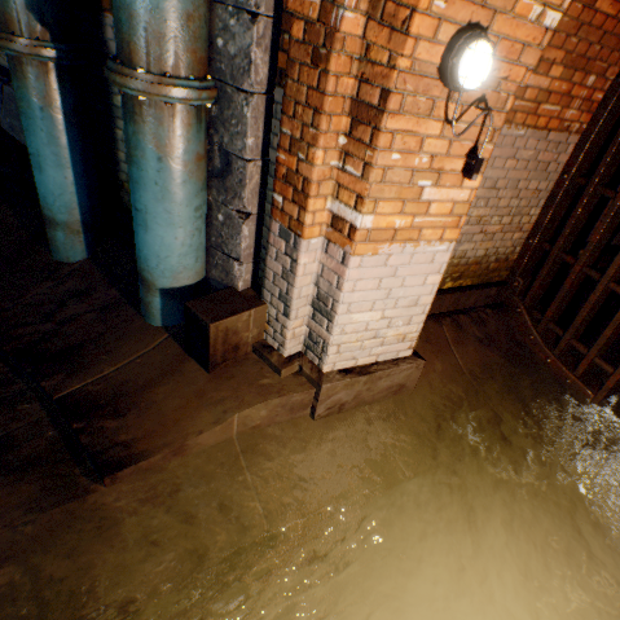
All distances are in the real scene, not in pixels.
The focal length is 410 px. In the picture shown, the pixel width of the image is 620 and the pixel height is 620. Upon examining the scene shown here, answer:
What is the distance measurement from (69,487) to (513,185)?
4.27 m

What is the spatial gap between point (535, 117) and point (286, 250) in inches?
97.9

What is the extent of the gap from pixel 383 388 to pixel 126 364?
6.70ft

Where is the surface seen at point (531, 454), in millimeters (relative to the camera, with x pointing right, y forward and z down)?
(2018, 3548, 1324)

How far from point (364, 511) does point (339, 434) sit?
1.96 feet

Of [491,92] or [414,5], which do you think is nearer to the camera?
[414,5]

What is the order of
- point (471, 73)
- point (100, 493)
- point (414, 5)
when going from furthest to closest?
1. point (100, 493)
2. point (471, 73)
3. point (414, 5)

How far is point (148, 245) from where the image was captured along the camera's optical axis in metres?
3.13

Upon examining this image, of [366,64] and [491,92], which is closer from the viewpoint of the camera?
[366,64]

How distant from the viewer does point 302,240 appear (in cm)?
271

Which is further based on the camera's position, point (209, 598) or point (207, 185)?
point (207, 185)

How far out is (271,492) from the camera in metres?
2.79

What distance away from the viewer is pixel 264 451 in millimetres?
3007

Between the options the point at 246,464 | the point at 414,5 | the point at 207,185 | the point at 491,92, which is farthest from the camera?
the point at 207,185

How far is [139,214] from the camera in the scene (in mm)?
3034

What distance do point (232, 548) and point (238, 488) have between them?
1.24ft

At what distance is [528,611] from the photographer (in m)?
2.47

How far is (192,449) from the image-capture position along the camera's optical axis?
286 cm

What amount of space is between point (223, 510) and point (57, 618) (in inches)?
36.0

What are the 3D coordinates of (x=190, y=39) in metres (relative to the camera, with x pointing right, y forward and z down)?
(-0.66, 2.47, -1.52)

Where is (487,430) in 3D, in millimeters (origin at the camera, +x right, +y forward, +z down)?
(1597, 3543, 1086)

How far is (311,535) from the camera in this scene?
2.72 metres

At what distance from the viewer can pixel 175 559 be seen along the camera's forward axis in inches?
93.8
